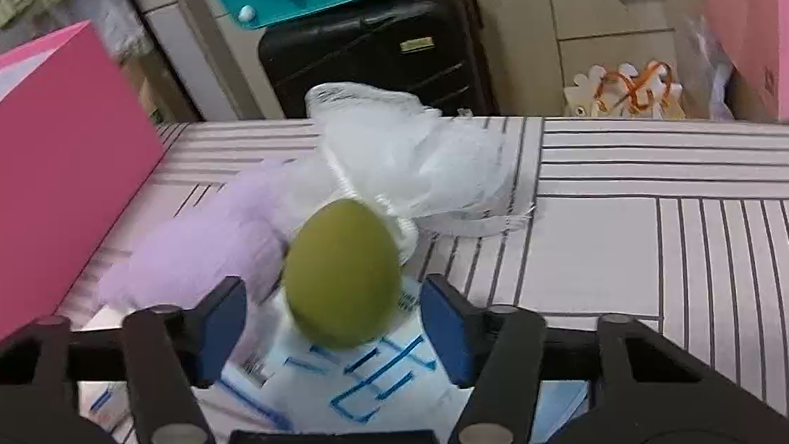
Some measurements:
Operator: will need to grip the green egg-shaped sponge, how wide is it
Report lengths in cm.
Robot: 3.5cm
